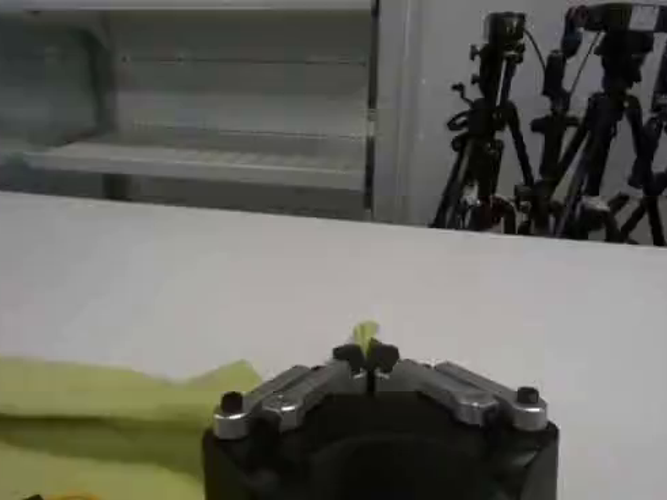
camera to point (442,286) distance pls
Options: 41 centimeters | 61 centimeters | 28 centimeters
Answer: 41 centimeters
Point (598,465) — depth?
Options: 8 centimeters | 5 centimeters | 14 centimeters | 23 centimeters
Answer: 23 centimeters
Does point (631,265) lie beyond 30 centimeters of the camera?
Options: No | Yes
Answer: Yes
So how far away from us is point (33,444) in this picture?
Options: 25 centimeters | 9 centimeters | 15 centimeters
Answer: 25 centimeters
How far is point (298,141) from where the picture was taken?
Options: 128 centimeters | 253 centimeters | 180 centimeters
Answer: 128 centimeters
